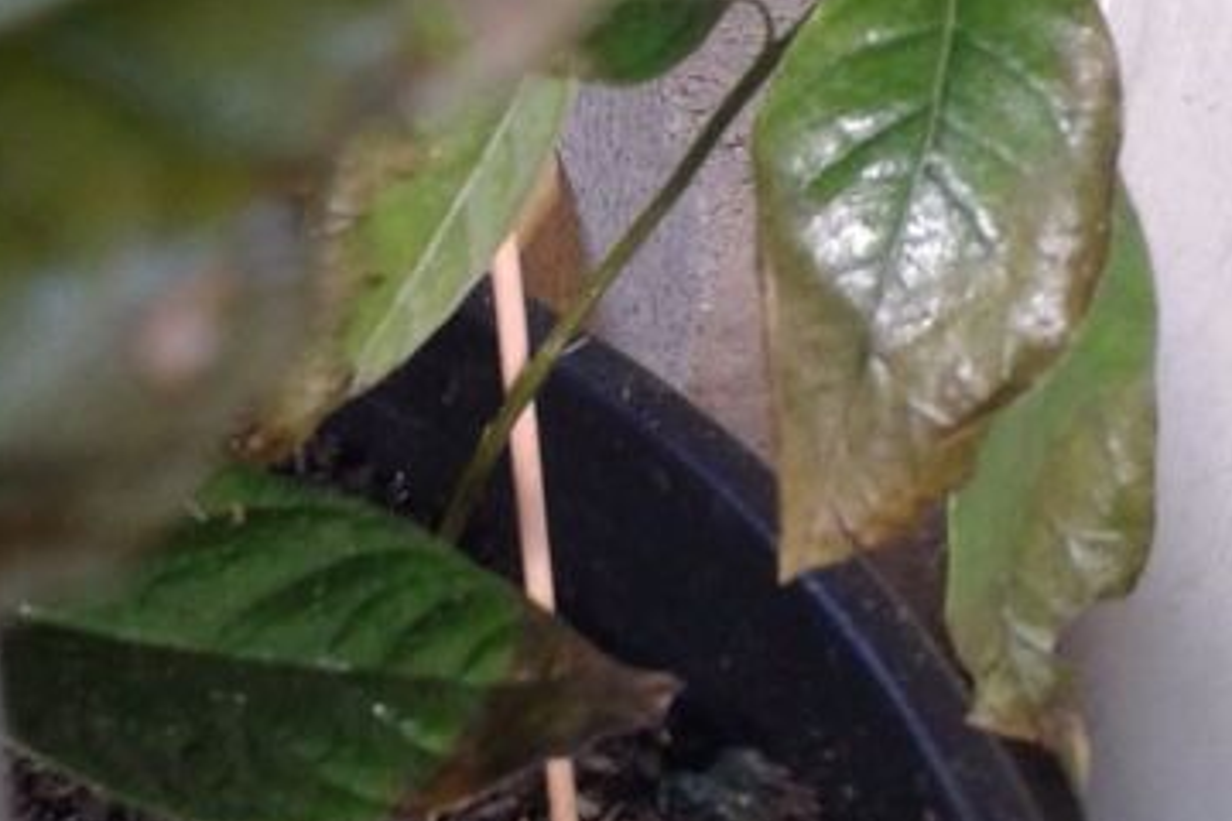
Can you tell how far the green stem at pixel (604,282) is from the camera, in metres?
approximately 0.596 m
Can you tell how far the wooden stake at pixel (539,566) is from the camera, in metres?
approximately 0.647 m
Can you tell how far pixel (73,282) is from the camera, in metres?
approximately 0.335 m
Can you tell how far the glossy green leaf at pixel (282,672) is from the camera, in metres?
approximately 0.542 m
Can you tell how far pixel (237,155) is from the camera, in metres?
approximately 0.334 m
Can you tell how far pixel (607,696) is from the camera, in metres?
approximately 0.528 m
